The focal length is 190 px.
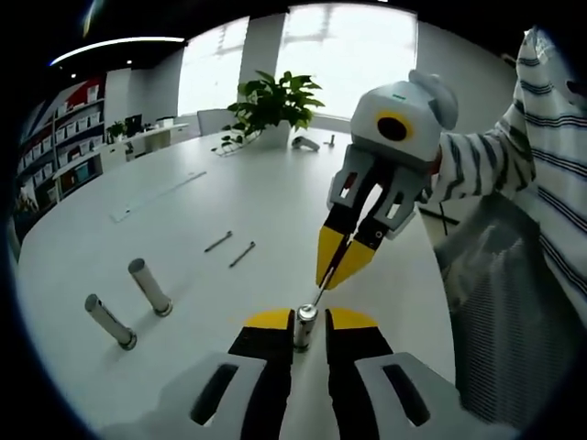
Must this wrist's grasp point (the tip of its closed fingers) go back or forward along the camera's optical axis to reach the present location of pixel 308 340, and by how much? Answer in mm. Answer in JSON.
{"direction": "forward", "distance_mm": 20}

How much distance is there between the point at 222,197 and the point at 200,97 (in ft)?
12.384

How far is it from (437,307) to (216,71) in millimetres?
3913

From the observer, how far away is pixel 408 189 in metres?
0.148

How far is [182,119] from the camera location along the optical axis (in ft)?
9.777

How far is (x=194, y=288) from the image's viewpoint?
18.2cm

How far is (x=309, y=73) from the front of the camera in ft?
6.394

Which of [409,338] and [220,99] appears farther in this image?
[220,99]

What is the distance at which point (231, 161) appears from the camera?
572 millimetres

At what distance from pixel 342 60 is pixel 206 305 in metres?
2.675

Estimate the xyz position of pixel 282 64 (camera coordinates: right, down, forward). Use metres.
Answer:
(-0.334, -2.183, 1.963)

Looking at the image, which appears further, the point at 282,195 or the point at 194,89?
the point at 194,89

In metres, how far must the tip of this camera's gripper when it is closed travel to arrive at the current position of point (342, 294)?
0.099

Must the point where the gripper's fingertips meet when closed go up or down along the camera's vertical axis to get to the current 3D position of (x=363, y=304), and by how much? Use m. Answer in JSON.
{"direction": "down", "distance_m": 0.030}

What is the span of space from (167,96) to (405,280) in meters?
5.199

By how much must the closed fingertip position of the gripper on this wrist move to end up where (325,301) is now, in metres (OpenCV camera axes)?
(0.015, 0.023, 0.080)

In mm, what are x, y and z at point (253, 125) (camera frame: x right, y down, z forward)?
(-219, -405, 694)

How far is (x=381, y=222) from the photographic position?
0.484ft

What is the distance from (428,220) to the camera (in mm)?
2046

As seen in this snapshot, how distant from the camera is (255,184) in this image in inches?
16.97

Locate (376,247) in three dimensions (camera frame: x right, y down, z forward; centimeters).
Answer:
(5.3, 1.7, 14.3)

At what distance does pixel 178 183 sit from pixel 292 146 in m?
0.574

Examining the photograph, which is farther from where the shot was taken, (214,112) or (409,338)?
(214,112)

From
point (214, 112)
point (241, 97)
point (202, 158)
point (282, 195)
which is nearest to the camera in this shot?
point (282, 195)

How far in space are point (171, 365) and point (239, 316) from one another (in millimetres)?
88

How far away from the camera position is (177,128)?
89.37 inches

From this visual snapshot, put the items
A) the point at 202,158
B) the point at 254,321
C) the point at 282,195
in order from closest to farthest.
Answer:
the point at 254,321 → the point at 282,195 → the point at 202,158
